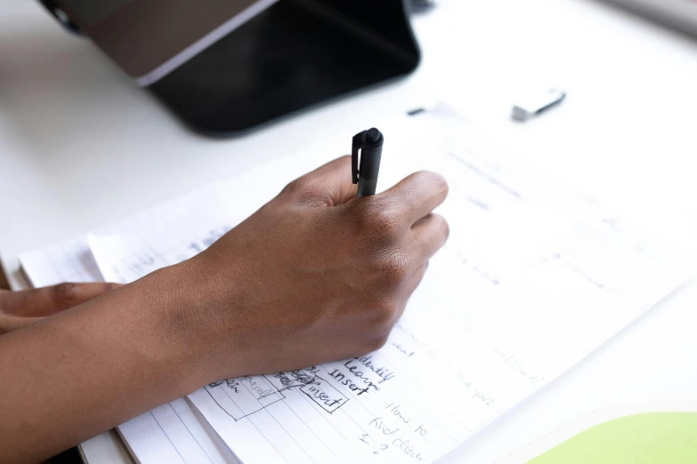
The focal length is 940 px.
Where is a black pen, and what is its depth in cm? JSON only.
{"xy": [367, 161], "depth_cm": 42.7}
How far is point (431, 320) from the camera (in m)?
0.478
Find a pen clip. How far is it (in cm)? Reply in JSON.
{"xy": [354, 155], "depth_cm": 43.0}
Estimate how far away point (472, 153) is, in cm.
58.9
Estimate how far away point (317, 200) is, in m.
0.484
